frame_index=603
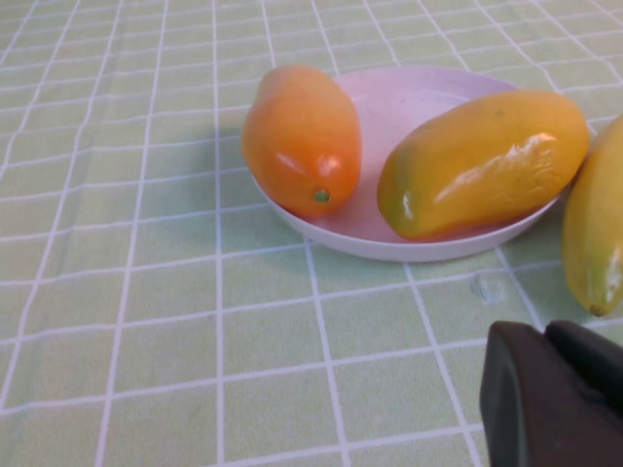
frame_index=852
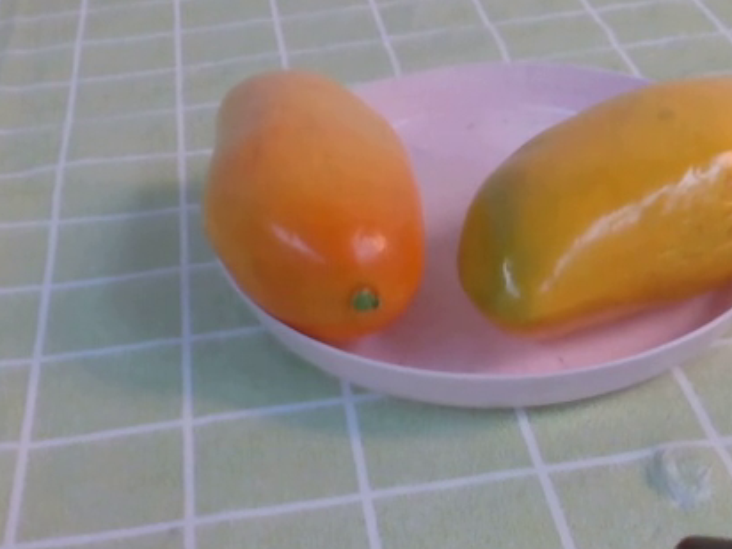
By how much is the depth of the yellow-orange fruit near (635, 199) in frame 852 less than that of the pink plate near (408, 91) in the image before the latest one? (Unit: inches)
5
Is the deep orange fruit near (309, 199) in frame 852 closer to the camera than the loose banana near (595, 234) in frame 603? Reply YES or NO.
NO.
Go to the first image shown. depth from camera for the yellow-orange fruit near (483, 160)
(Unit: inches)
11
